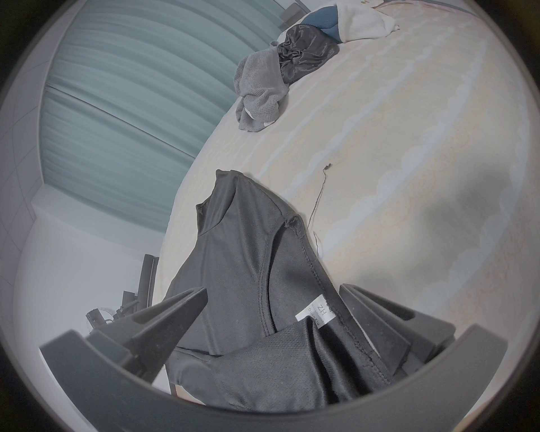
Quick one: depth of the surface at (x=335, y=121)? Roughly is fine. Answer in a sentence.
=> The camera is 6 in from the surface at (x=335, y=121).
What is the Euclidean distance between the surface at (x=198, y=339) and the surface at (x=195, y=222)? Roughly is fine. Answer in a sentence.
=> It's about 12 in.
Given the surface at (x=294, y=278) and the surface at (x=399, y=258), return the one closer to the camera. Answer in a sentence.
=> The surface at (x=399, y=258) is nearer the lens.
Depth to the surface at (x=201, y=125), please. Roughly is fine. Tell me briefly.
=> About 47 in from the camera.
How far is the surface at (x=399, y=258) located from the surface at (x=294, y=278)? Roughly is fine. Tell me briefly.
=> approx 3 in
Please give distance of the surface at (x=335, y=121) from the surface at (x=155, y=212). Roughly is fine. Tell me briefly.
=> Just about 100 in.
